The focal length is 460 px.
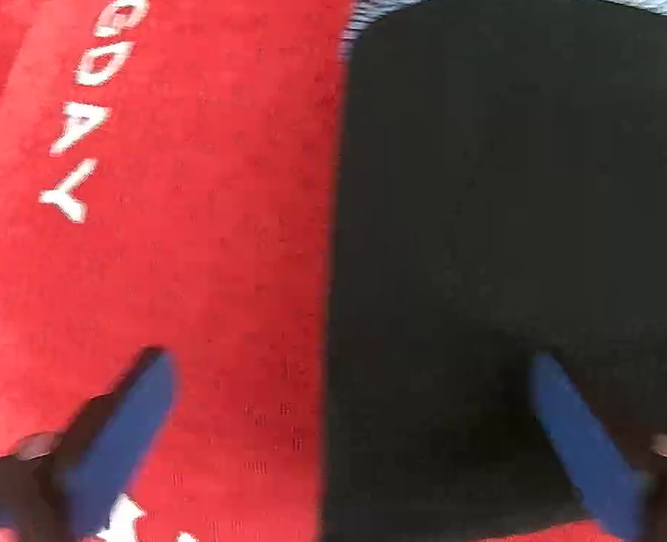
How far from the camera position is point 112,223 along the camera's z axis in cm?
20.2

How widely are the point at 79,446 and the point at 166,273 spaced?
0.428 feet

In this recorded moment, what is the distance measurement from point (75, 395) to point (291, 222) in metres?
0.139

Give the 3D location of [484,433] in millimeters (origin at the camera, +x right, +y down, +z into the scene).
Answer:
(39, 43, 108)

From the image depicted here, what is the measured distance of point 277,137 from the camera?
196 mm

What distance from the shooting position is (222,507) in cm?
16.8

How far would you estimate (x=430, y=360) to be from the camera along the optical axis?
11.7cm

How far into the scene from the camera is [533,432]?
10.5 cm

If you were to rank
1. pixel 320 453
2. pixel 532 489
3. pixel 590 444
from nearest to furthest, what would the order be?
pixel 590 444 → pixel 532 489 → pixel 320 453

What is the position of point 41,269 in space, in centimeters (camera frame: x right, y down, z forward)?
(-15.7, 0.4, 20.7)

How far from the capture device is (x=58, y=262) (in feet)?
0.674

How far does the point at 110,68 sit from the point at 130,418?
0.712 feet

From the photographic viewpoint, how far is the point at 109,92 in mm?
218

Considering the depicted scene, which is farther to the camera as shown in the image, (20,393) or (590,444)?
(20,393)

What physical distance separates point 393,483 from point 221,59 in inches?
8.05

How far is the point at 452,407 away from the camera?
112 mm

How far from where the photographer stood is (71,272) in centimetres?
20.3

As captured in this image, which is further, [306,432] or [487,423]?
[306,432]

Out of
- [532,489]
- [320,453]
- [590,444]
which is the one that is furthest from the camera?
[320,453]

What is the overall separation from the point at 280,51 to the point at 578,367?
0.191 m

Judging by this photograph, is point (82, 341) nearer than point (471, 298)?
No

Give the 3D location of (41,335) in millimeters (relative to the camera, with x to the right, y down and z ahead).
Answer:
(-153, 39, 202)

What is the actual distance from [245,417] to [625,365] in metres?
0.138
